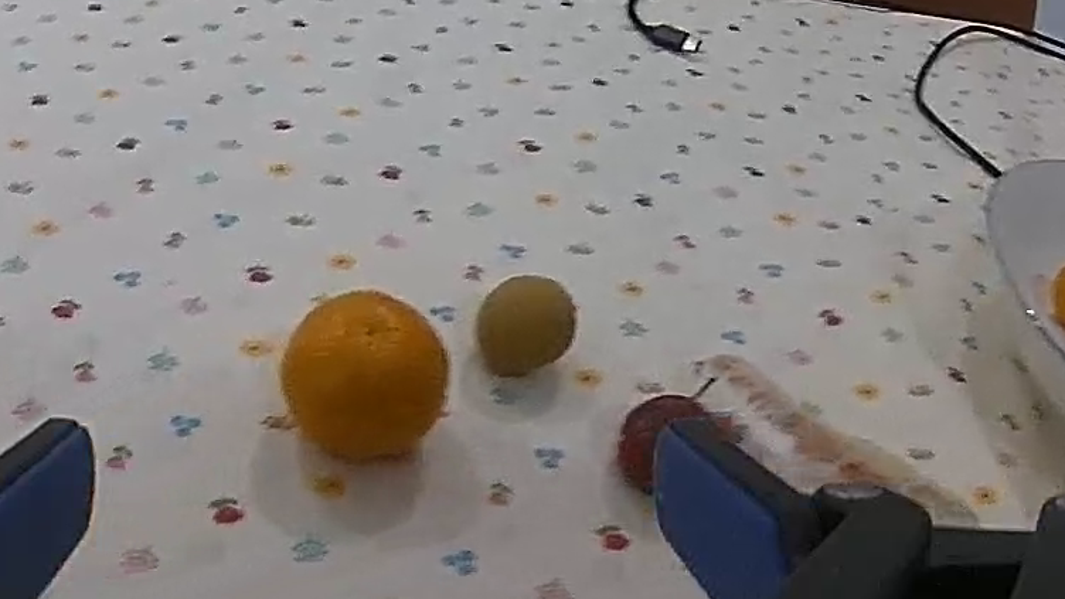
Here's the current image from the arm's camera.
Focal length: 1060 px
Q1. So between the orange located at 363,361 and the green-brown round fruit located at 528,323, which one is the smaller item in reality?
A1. green-brown round fruit

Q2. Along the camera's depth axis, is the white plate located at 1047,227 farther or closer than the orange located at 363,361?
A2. farther

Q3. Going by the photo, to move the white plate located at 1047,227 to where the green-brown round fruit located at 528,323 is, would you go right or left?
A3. left

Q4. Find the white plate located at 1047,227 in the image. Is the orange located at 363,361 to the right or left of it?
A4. left

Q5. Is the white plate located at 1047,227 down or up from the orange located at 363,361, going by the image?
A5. up

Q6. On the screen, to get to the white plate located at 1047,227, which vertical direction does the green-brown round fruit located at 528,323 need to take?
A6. up

